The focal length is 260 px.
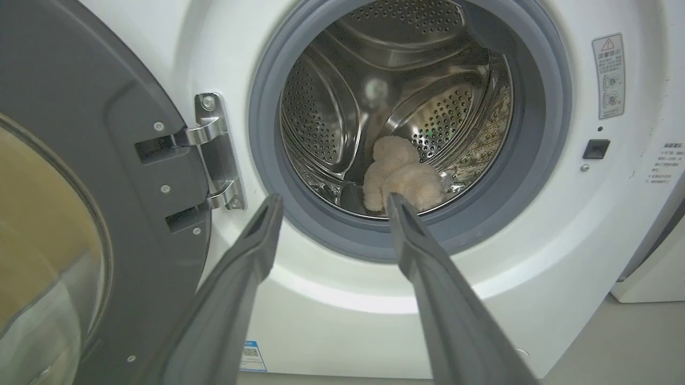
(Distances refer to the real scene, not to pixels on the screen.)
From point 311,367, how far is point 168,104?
49.3 centimetres

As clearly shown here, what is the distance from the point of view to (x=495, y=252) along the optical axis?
0.346 m

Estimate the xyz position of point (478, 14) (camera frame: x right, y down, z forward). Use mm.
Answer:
(130, -159, 236)

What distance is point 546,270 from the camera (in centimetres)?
32.8

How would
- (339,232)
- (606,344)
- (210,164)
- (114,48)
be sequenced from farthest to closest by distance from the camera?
(606,344) → (339,232) → (210,164) → (114,48)

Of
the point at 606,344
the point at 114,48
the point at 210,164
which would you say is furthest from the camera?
the point at 606,344

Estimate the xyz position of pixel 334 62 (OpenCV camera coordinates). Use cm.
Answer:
(-1.0, -28.5, 60.4)

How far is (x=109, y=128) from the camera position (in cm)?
19.9

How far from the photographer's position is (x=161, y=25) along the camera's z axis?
8.88 inches

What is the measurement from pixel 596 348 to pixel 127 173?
0.882 metres

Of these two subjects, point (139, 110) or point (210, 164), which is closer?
point (139, 110)

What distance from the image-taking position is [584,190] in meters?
0.293

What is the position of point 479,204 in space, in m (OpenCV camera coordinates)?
(0.191, 0.026, 0.351)

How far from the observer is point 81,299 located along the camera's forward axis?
0.584 ft

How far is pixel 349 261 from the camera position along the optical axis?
1.223ft

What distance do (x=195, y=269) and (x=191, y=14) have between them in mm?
252

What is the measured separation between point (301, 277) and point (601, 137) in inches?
15.82

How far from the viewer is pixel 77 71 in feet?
0.576

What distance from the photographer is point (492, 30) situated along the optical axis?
0.248 meters

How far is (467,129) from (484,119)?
45 mm

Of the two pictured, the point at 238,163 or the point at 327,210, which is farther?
the point at 327,210

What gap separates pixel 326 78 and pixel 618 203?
555mm

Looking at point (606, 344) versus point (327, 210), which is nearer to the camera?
point (327, 210)
